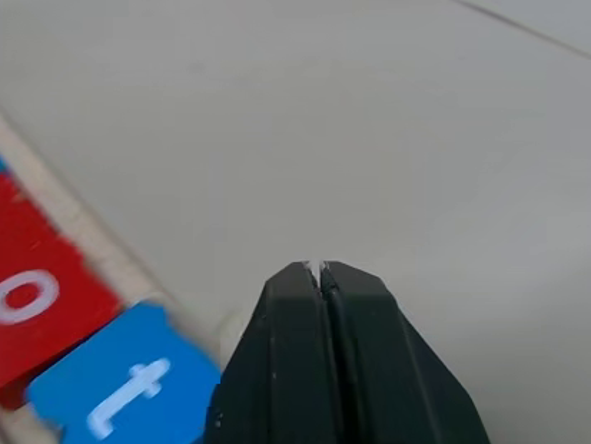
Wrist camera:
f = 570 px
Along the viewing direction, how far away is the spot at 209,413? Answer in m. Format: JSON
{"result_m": 0.065}
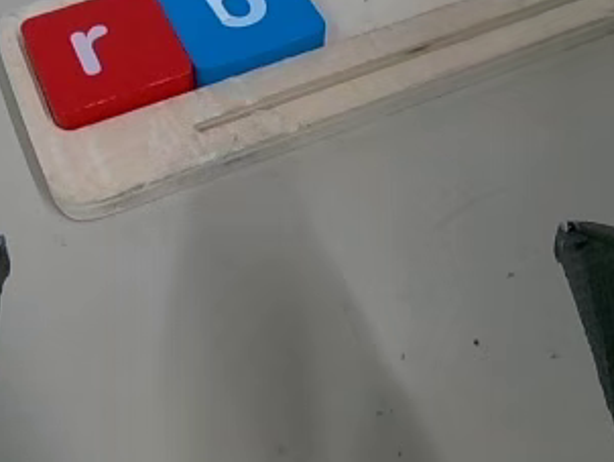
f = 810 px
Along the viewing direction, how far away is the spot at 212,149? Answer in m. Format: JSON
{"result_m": 0.163}
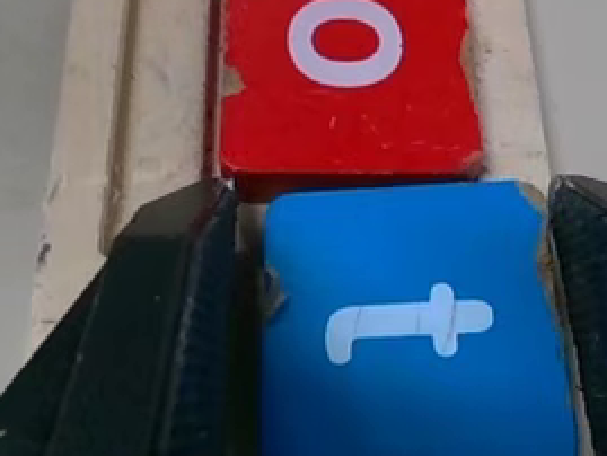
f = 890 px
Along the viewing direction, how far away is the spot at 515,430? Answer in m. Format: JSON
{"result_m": 0.087}
